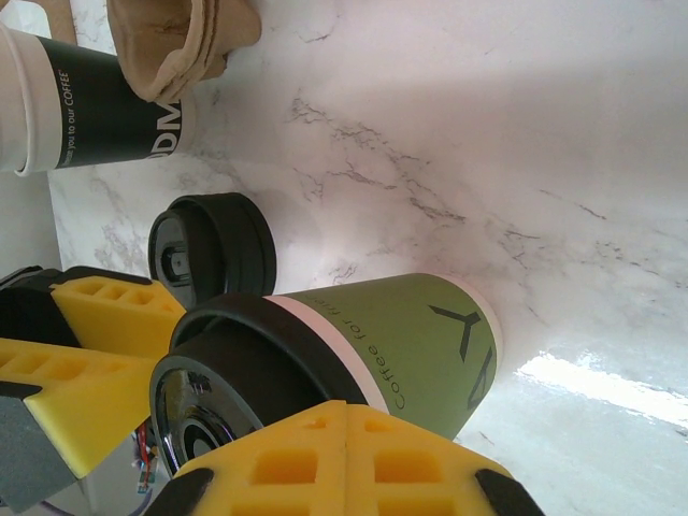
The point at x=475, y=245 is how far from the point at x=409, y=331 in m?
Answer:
0.070 metres
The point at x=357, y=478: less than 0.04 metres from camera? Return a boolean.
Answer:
false
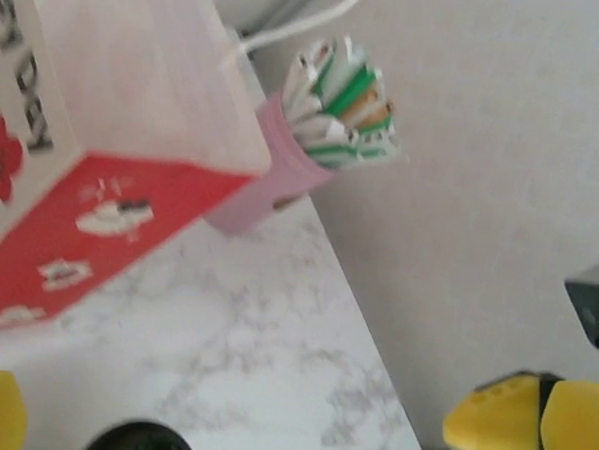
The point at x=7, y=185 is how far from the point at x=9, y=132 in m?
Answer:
0.023 metres
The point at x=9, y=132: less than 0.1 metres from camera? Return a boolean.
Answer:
false
